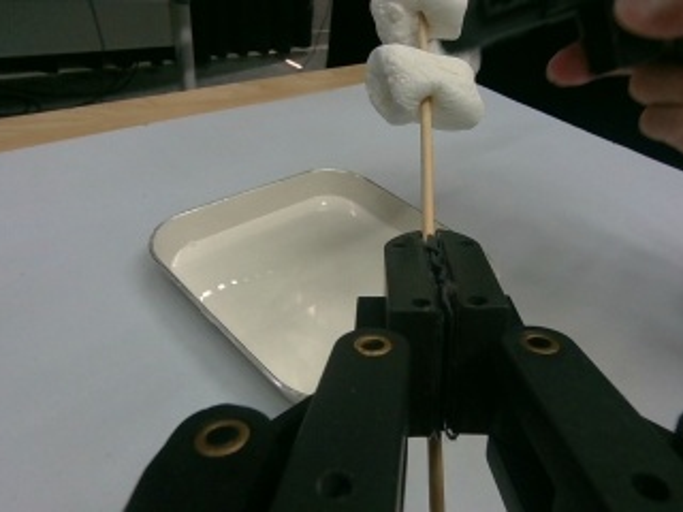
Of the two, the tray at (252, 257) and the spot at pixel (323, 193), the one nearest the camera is the tray at (252, 257).
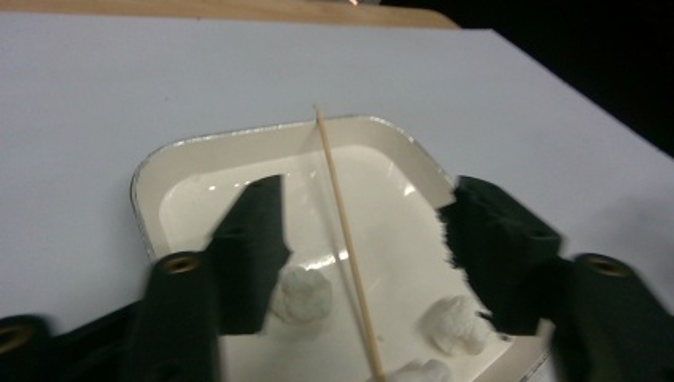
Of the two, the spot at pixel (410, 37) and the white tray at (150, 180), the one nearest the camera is the white tray at (150, 180).
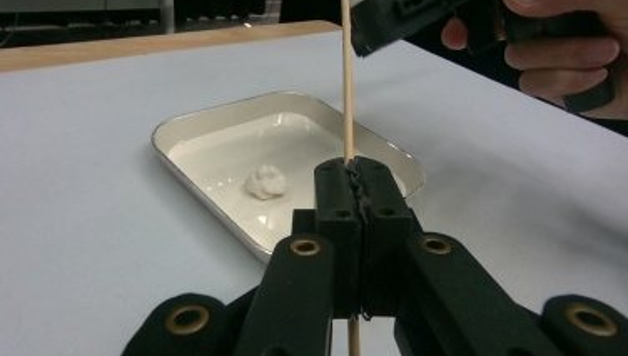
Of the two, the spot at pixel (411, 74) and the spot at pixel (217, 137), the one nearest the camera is the spot at pixel (217, 137).
